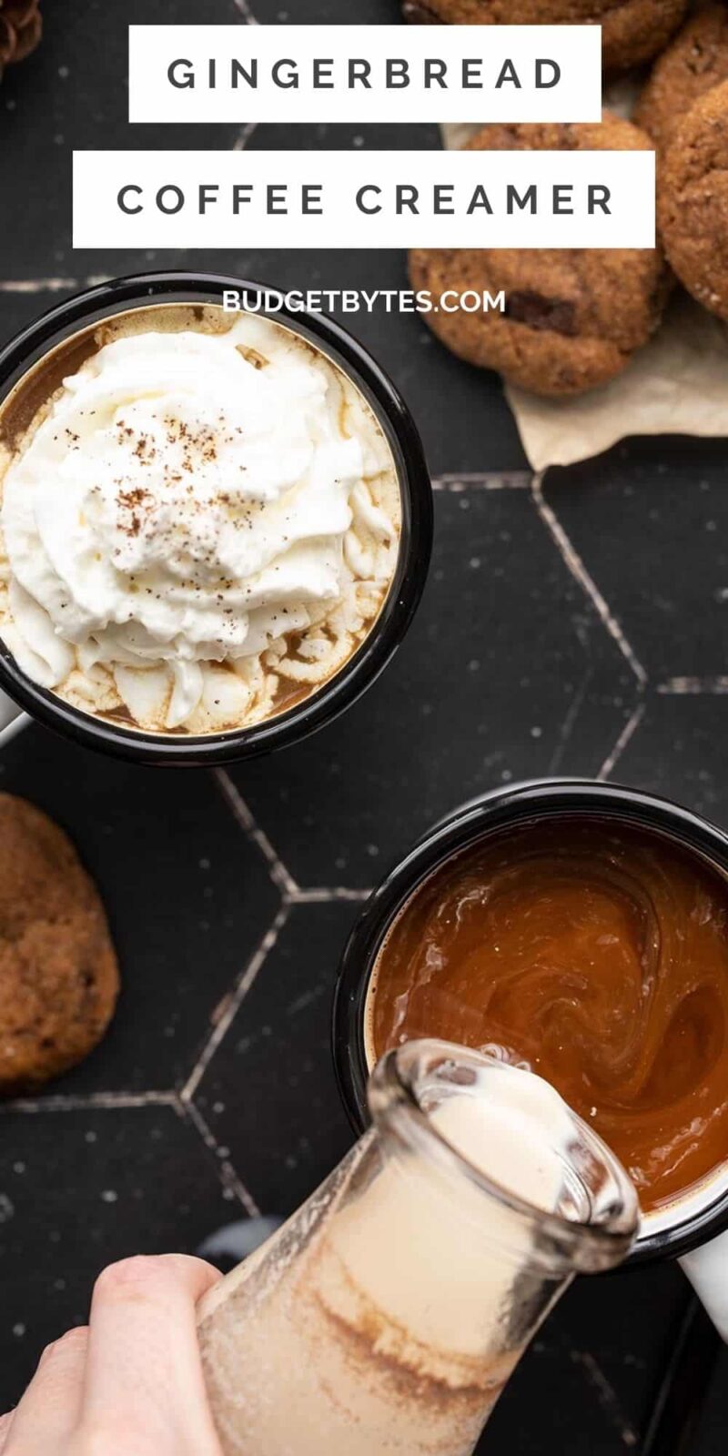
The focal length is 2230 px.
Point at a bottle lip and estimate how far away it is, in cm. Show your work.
Pixel: (455, 1164)
Edge pixels: (379, 1065), (626, 1251)
Size in pixels = sqrt((626 - 379)^2 + (1251 - 1065)^2) = 309 px
Actual size: about 5.2 cm
Distance from the camera = focal length * actual size / size in pixels = 2230 * 5.2 / 309 = 37.5 cm
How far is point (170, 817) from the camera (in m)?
0.532
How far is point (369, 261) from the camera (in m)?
0.529
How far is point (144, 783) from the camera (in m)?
0.531
